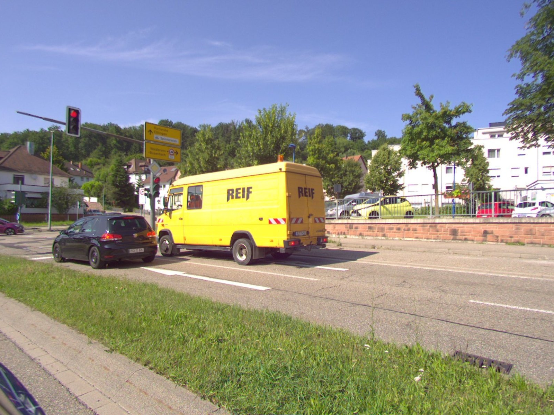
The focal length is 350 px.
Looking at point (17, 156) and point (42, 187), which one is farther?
point (17, 156)

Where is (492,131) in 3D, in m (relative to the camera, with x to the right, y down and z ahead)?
(32.28, -11.03, 51.50)

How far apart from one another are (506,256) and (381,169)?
3019 centimetres

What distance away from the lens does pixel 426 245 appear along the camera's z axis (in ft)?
42.0

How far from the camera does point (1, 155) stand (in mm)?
53653

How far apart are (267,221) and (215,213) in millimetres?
2129

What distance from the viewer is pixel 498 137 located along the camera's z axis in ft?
159

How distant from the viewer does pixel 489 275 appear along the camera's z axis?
7694 mm

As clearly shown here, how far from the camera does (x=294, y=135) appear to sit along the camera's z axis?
2310 centimetres

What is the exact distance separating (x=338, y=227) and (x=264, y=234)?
8781 mm

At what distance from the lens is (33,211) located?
4952 centimetres

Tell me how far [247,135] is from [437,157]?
38.1ft

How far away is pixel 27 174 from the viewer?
173 feet

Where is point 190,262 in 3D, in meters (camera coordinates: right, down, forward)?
(-2.62, 1.64, 10.56)

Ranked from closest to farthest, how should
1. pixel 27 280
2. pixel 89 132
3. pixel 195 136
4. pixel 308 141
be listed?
pixel 27 280, pixel 89 132, pixel 308 141, pixel 195 136

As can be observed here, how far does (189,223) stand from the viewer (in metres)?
11.1

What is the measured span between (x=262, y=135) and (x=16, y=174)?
159 ft

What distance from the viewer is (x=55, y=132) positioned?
106ft

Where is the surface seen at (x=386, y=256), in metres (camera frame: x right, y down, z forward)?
(3.51, 1.52, 11.07)

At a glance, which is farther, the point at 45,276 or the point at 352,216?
the point at 352,216

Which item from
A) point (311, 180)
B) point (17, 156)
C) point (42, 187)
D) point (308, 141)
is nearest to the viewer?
point (311, 180)

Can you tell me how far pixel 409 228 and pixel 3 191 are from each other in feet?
179

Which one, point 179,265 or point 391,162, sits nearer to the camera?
point 179,265
